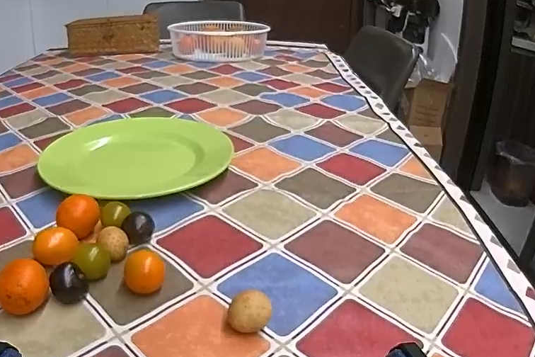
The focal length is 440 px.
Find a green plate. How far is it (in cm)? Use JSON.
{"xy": [144, 156], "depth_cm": 50.1}
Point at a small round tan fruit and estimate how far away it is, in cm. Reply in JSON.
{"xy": [250, 309], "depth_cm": 26.6}
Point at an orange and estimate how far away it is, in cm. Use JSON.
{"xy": [22, 284], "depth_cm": 27.1}
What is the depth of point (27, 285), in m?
0.272
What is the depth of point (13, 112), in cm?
69.5
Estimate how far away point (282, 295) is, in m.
0.307
